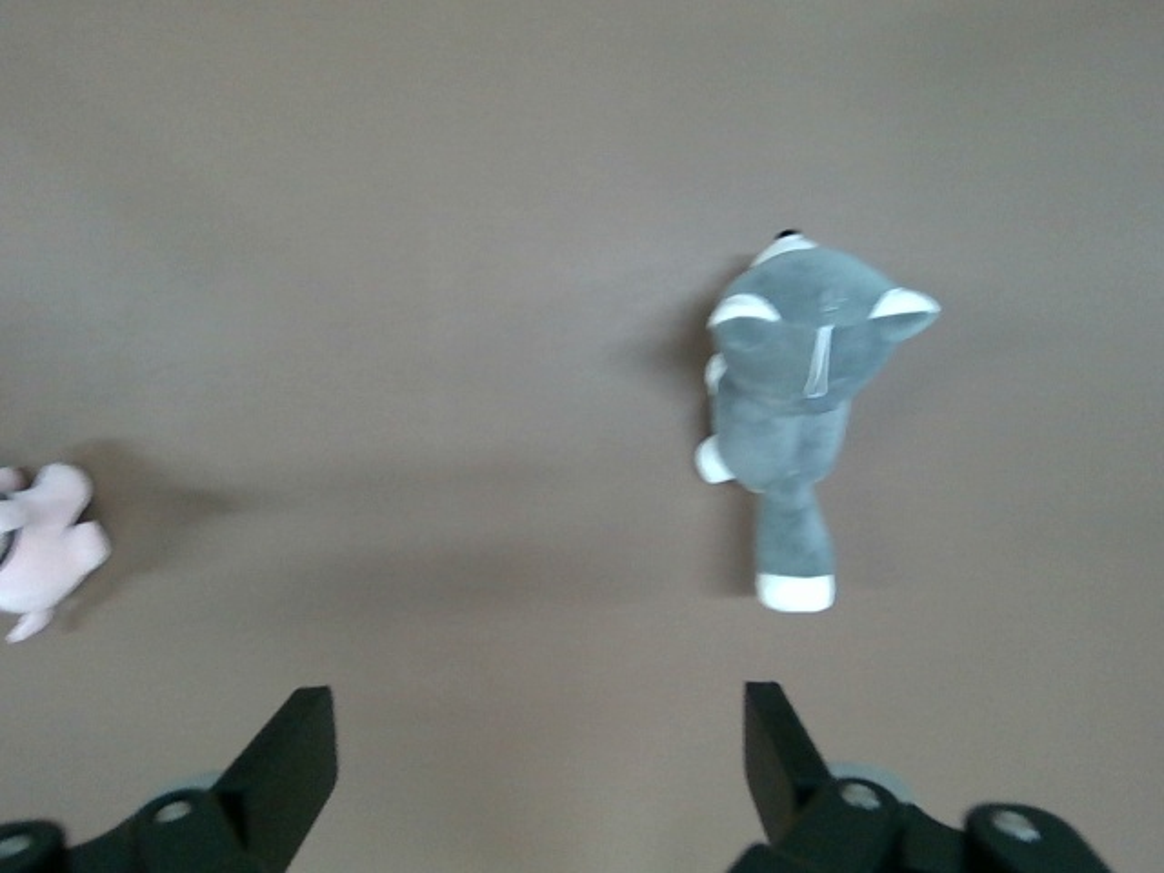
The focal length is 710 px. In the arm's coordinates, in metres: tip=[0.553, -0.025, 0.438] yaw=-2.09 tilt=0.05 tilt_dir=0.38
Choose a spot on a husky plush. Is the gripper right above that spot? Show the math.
Husky plush: pixel (810, 322)
Where the gripper would land: (587, 464)
Offset right in the picture: about 0.143 m
Offset up in the picture: about 0.106 m
Picture right, in the arm's axes = (cos(yaw), sin(yaw)) = (cos(-2.09), sin(-2.09)) = (-0.496, -0.868)
Picture up, in the arm's axes = (-sin(yaw), cos(yaw)) = (0.868, -0.496)
Move = offset right * picture right + offset up * picture up = 0.143 * (-0.496, -0.868) + 0.106 * (0.868, -0.496) = (0.021, -0.177) m
New position = tip + move = (0.553, -0.025) + (0.021, -0.177) = (0.574, -0.202) m
Length of the move = sqrt(0.021^2 + (-0.177)^2) = 0.178 m
Lined up (within 0.02 m)? 0.178 >= 0.02, so no
